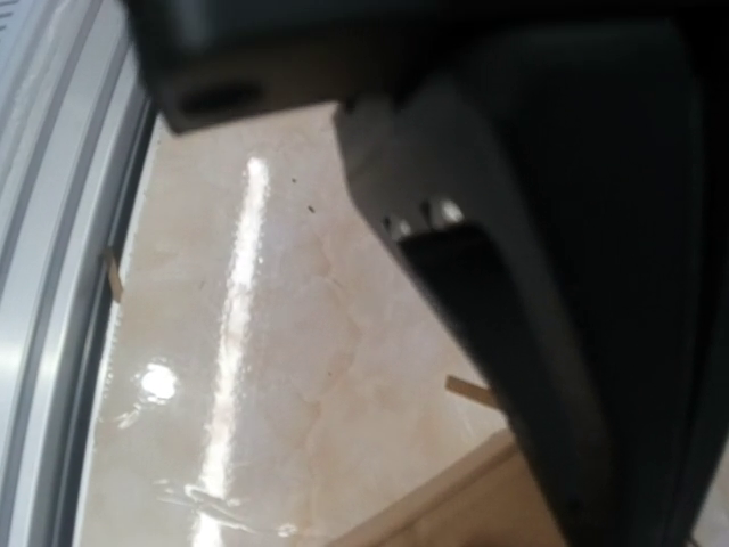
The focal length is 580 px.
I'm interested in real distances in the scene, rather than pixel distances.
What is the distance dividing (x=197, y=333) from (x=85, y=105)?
0.465ft

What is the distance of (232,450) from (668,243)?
0.620ft

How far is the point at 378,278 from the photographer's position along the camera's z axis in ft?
0.744

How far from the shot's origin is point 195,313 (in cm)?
22.9

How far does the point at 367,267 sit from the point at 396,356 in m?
0.037

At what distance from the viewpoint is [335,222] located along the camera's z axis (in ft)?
0.777

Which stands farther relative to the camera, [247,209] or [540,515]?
[247,209]

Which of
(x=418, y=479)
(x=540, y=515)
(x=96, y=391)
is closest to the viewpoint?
(x=540, y=515)

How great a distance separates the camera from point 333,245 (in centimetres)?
23.3

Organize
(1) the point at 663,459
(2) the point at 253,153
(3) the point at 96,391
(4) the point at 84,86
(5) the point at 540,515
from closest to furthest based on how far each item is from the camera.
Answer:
(1) the point at 663,459 → (5) the point at 540,515 → (3) the point at 96,391 → (2) the point at 253,153 → (4) the point at 84,86

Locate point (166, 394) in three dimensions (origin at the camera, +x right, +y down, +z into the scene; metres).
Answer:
(-0.075, 0.047, 0.219)

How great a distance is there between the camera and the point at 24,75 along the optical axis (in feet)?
0.941

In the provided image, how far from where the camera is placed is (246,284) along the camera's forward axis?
23.1 centimetres

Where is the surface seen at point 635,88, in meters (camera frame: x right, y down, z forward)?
(0.023, -0.015, 0.044)

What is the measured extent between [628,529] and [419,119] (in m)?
0.057

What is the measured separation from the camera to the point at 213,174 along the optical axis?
0.251 metres

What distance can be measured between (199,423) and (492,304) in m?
0.157

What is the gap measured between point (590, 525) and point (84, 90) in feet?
0.977

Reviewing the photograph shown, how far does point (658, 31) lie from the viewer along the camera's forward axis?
43mm

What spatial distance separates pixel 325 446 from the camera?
0.677 ft

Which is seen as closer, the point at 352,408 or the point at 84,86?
the point at 352,408

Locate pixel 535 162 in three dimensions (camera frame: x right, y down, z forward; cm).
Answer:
(1.4, -0.9, 4.4)
